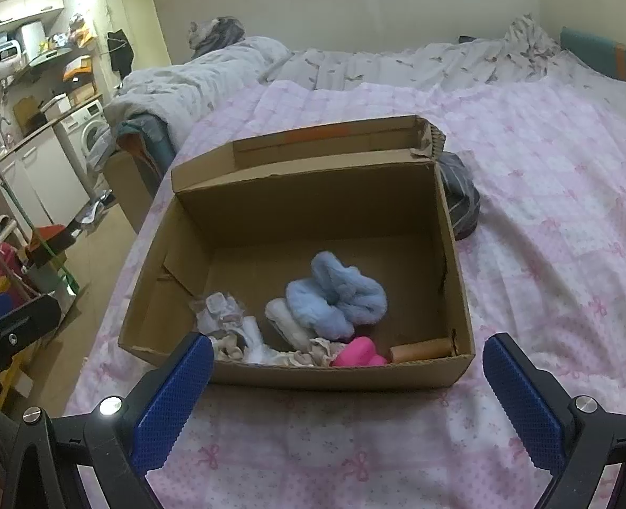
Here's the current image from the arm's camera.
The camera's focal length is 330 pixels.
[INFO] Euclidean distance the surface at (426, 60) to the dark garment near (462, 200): 1029 millimeters
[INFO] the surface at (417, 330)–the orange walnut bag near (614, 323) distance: Not in view
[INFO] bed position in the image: (592, 247)
